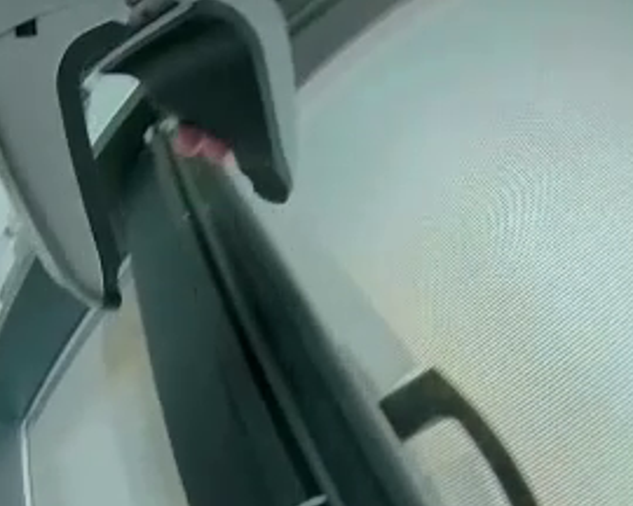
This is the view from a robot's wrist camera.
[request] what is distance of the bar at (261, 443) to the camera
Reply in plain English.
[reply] 15.3cm, roughly.
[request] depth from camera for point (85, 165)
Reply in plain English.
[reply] Point (85, 165) sits about 9.9cm away.
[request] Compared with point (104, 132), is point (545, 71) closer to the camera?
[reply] yep
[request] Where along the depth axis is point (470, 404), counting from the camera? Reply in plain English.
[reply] 14.9cm, roughly.
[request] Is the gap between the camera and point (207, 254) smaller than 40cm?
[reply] yep
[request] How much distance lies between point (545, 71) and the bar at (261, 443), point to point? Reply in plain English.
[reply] approx 34.2cm
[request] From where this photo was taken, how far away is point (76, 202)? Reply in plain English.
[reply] About 9.6cm from the camera.
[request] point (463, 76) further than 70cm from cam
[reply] nope
